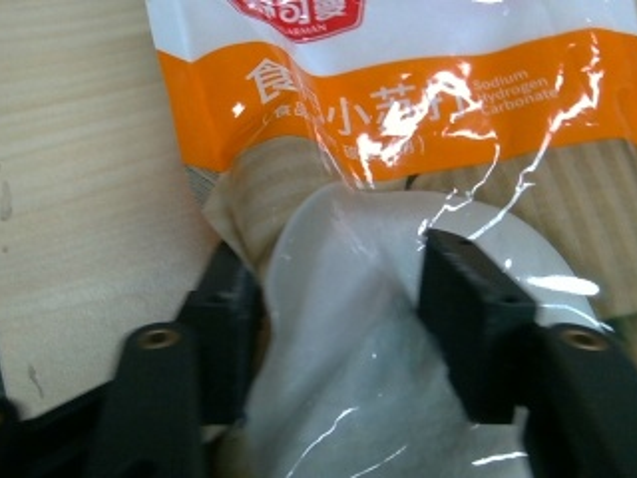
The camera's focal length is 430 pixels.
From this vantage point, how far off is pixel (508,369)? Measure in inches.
Maybe 3.0 in.
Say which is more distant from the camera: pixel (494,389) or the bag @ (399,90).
The bag @ (399,90) sits farther back.
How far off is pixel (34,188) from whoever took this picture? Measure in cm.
Roughly 12.4 cm.
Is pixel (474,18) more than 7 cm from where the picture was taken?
Yes
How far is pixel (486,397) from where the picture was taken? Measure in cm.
Looks like 7.7 cm.
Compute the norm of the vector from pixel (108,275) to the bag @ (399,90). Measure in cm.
approx 9.2 cm
